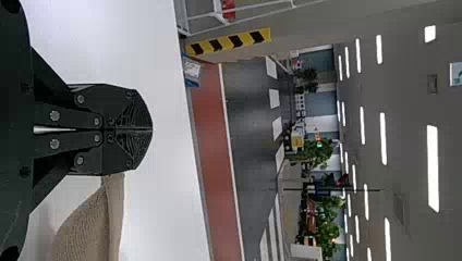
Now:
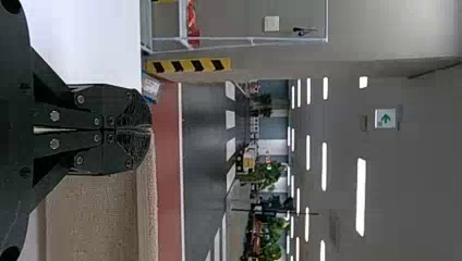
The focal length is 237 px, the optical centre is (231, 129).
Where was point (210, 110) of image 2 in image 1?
[253, 89]
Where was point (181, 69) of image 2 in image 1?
[220, 47]
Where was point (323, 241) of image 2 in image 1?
[386, 219]
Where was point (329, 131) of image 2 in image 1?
[387, 98]
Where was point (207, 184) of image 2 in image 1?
[256, 165]
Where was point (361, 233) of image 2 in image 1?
[435, 208]
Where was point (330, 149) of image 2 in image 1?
[390, 119]
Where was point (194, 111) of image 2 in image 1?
[236, 91]
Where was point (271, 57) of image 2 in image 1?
[315, 17]
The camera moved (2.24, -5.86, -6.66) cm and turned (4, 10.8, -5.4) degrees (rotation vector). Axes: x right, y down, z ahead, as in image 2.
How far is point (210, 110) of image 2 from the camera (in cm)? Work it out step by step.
In image 1: (253, 89)
Lens distortion: small
With the camera's turn undone = (253, 89) rotated by (-4, -10.8, 5.4) degrees = (211, 106)
Disparity in y = 106 - 110 = -4 px, too small to triangulate
Depth ≈ 494.8 cm
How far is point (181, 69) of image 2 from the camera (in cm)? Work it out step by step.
In image 1: (220, 47)
Lens distortion: small
With the camera's turn undone = (220, 47) rotated by (-4, -10.8, 5.4) degrees = (182, 61)
Disparity in y = 61 - 69 = -8 px, too small to triangulate
Depth ≈ 218.1 cm
